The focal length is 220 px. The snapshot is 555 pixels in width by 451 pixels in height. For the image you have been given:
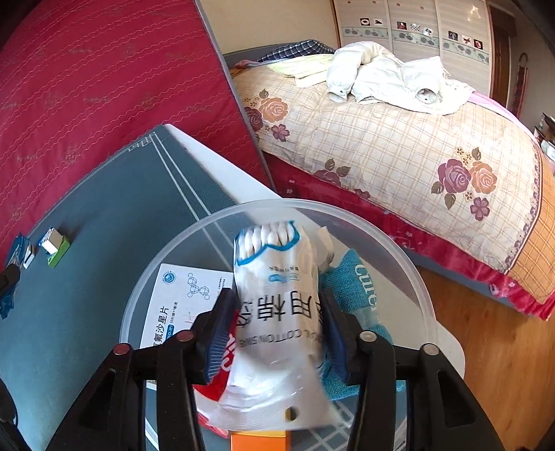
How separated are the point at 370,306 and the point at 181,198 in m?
0.269

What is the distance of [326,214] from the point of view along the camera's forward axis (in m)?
0.189

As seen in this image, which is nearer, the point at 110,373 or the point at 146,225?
the point at 110,373

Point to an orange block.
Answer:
(258, 443)

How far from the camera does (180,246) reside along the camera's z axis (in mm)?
185

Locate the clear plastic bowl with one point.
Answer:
(400, 251)

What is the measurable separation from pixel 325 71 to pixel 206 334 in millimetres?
1032

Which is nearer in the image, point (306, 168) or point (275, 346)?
point (275, 346)

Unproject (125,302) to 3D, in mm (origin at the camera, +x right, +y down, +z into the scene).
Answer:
(-164, 81, 188)

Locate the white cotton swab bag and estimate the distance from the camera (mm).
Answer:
(274, 280), 102 mm

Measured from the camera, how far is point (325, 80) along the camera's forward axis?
787mm

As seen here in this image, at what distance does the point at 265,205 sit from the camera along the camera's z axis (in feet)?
0.679

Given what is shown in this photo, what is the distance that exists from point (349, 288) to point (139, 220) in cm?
28.8

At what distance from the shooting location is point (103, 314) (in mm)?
181

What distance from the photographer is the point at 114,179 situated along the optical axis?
38.8 centimetres

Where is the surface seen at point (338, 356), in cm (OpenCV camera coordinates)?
(2.3, 4.9, 7.1)

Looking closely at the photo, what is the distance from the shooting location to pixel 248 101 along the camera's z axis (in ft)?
2.986

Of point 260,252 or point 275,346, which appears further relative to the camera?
point 260,252

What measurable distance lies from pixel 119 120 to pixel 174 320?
2.390 ft

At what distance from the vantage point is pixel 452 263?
0.692 m

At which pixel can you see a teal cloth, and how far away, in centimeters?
[353,290], 12.6 centimeters

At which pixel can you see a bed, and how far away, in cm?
[400,154], 67.5 cm

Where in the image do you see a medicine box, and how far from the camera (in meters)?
(180, 301), 0.149 meters
